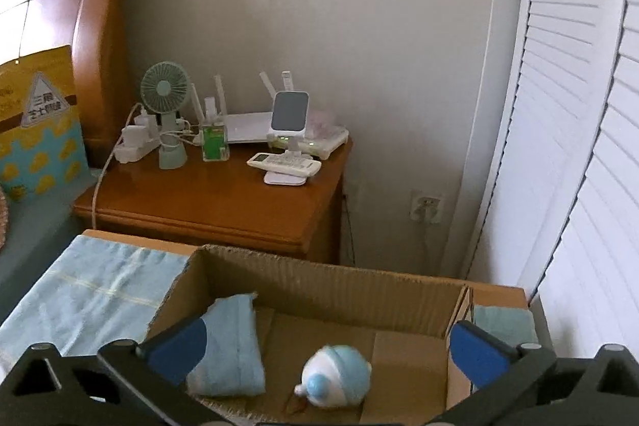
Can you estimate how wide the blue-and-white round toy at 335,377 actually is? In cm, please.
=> 4.8 centimeters
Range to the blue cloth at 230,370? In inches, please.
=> 10.2 inches
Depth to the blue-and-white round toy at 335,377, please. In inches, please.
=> 9.7 inches
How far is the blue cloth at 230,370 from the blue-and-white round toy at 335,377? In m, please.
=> 0.078 meters
